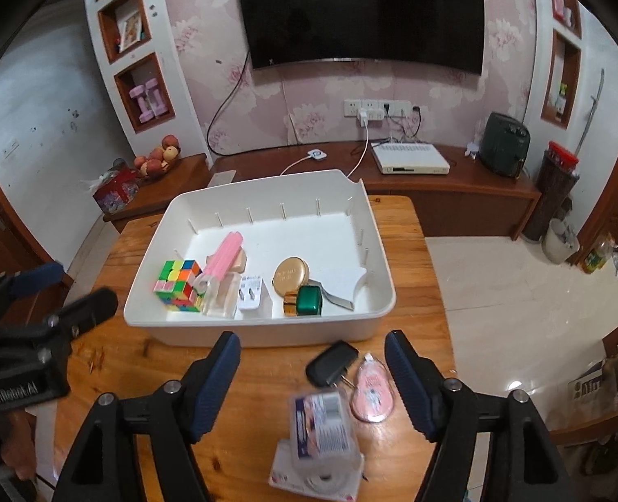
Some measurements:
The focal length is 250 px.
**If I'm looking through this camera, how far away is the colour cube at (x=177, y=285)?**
Approximately 29.3 centimeters.

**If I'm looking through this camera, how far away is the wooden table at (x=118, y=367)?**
Approximately 27.3 centimeters.

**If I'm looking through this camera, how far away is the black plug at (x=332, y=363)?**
Approximately 24.3 centimeters.

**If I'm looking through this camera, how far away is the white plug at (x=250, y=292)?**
Approximately 27.6 centimeters.

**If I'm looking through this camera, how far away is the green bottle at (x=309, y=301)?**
Approximately 28.0 centimeters.

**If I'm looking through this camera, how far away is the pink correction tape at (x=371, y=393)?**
Approximately 22.2 centimeters.

